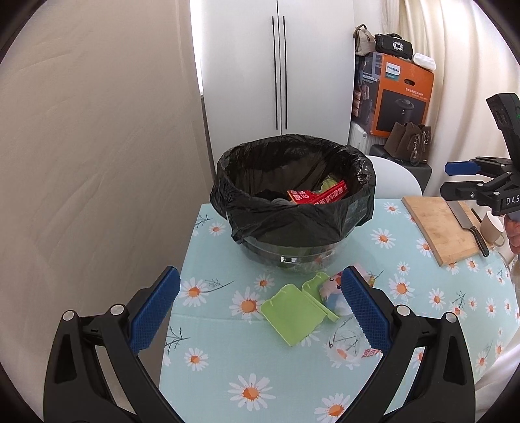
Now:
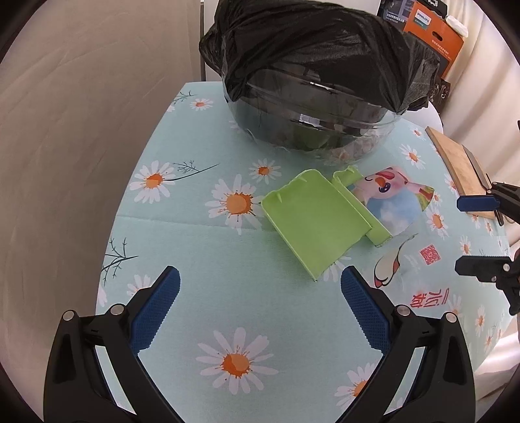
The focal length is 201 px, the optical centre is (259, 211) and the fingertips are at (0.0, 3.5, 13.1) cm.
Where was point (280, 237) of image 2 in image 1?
[271, 325]
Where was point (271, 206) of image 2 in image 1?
[266, 308]
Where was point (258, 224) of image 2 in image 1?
[261, 317]
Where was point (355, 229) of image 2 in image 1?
[317, 317]
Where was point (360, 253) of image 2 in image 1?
[326, 327]
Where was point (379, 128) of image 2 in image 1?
[334, 247]
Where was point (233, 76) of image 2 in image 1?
[235, 235]
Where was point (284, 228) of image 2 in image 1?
[273, 321]
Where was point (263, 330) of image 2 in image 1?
[265, 374]
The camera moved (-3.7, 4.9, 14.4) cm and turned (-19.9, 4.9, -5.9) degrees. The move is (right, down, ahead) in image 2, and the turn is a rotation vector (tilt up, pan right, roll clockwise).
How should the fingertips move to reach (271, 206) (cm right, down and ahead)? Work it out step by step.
In image 1: (266, 308)
Lens distortion: small
Corrected for the turn = (266, 308) rotated by (19.9, -4.9, 5.9) degrees = (243, 231)
Parallax in x = 243 - 271 = -28 px
Pixels from centre = 243 - 259 = -16 px
Depth = (focal length × move right - pixels from centre × move ahead) / parallax = (201 × (-3.7) - (-16) × 14.4) / (-28) = (-743.7 - (-230.4)) / (-28) = -513.3 / (-28) = 18.3 cm
Right of the camera = (x - centre x) × depth / focal length = (271 - 259) × 18.3 / 201 = 1.1 cm
Down from the camera = (y - centre y) × depth / focal length = (206 - 211) × 18.3 / 201 = -0.5 cm
Offset = (right, down, depth) - fingertips = (1.1, -0.5, 18.3) - (0.0, 3.5, 13.1) = (1.1, -4.0, 5.2) cm
Between the fingers? no
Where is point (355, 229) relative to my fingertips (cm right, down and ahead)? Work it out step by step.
In image 1: (317, 317)
Lens distortion: large, but it mostly cancels out here
Corrected for the turn = (317, 317) rotated by (19.9, -4.9, 5.9) degrees = (287, 242)
Parallax in x = 287 - 355 = -68 px
Pixels from centre = 287 - 259 = 28 px
Depth = (focal length × move right - pixels from centre × move ahead) / parallax = (201 × (-3.7) - 28 × 14.4) / (-68) = (-743.7 - 403.2) / (-68) = -1146.9 / (-68) = 16.9 cm
Right of the camera ≈ 8.8 cm
Down from the camera ≈ 1.6 cm
Offset = (right, down, depth) - fingertips = (8.8, 1.6, 16.9) - (0.0, 3.5, 13.1) = (8.8, -1.9, 3.8) cm
Between the fingers? no
